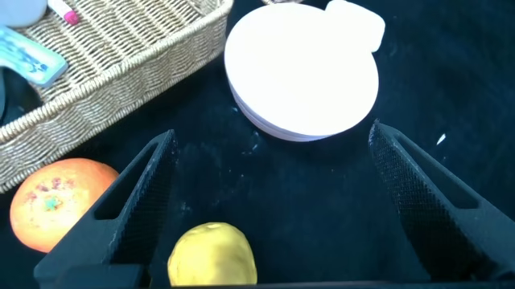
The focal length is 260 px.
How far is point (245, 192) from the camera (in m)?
0.261
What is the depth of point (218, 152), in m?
0.272
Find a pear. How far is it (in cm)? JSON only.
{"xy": [211, 256], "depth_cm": 18.0}
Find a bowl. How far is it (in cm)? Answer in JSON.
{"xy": [302, 76], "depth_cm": 27.0}
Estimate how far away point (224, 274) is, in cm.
16.8
